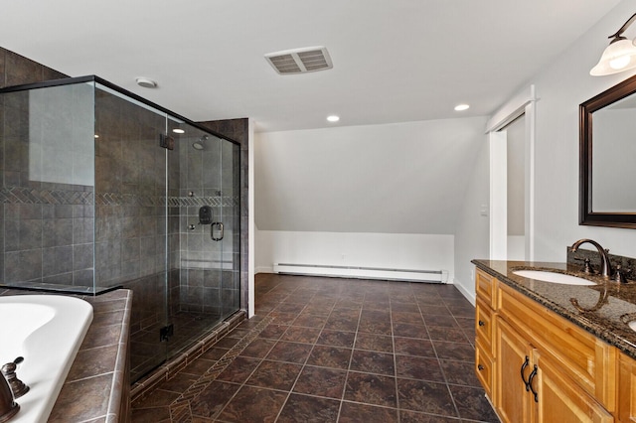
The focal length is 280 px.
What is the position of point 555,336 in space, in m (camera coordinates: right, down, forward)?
(0.92, 0.48, 1.09)

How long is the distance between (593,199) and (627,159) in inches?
10.8

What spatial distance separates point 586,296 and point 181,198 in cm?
336

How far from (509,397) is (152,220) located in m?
3.34

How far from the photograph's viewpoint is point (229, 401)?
1.85 metres

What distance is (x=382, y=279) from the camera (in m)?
4.88

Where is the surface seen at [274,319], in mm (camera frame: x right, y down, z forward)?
(-492, 1228, 3229)

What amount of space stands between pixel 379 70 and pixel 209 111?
1.89 metres

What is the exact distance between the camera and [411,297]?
13.1ft

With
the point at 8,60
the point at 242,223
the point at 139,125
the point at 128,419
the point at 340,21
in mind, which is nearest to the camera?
the point at 128,419

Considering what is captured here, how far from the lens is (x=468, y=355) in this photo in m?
2.41

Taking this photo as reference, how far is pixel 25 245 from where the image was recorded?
2.04 m

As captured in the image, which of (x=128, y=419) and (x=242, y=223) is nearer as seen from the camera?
(x=128, y=419)

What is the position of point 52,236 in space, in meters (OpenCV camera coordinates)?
(-2.07, 0.20, 2.21)

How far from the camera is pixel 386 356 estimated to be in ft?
7.91

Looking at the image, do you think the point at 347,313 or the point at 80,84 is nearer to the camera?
the point at 80,84

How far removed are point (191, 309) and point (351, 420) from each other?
215 cm

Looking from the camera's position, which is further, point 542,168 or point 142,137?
point 142,137

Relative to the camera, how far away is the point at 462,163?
3.67 metres

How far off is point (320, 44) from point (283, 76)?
1.71 feet

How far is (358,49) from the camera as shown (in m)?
1.86

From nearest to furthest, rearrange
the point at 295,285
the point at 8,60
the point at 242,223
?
the point at 8,60 < the point at 242,223 < the point at 295,285

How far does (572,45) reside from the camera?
1798 millimetres
